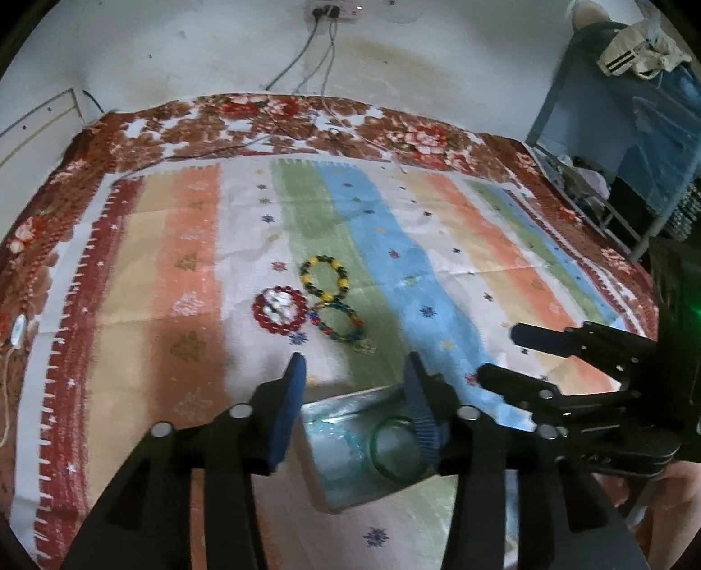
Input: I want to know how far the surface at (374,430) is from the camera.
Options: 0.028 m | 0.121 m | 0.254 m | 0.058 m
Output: 0.254 m
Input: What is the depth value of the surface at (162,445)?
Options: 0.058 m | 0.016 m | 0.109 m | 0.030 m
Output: 0.058 m
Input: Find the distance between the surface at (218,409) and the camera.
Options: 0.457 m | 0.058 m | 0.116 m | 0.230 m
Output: 0.230 m
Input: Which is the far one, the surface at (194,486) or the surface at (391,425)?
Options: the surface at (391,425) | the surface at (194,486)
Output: the surface at (391,425)
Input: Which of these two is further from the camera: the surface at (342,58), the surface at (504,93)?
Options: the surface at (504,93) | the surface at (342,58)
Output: the surface at (504,93)
